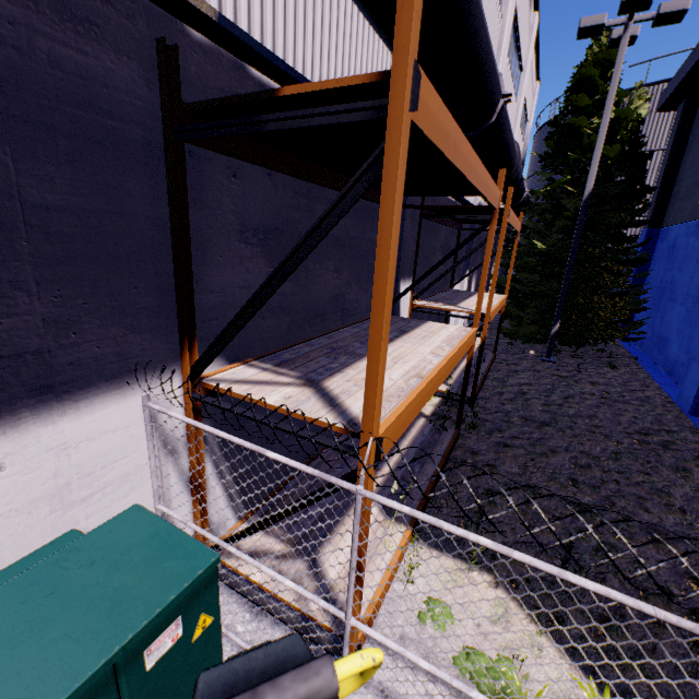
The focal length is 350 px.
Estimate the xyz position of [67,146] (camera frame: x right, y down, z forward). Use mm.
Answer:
(-1732, -1243, 2145)

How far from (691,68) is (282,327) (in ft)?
57.4

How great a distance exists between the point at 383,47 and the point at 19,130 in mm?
5252

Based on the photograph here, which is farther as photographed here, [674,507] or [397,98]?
[674,507]

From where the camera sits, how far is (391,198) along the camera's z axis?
1.91 metres

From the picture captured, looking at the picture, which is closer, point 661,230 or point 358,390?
point 358,390

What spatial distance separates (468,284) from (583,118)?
7575mm

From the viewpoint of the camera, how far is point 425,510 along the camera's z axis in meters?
4.95

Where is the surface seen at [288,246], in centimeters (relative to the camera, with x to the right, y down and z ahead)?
(-73, -124, 419)

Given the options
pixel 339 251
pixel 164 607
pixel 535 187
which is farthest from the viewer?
pixel 535 187

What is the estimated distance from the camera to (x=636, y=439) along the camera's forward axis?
24.1ft

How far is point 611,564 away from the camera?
4.28 m

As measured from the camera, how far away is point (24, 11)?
1874 mm

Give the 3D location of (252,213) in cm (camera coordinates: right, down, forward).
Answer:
(-99, -139, 358)

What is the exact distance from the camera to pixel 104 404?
8.66ft

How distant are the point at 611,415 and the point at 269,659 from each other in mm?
10014

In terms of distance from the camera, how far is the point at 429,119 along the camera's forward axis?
214cm

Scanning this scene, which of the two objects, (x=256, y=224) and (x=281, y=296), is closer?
(x=256, y=224)

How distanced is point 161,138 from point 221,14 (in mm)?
1003

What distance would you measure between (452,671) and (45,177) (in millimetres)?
4827

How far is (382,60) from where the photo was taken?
17.4ft

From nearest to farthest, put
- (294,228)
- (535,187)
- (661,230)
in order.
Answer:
(294,228), (661,230), (535,187)

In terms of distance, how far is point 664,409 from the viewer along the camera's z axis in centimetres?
898
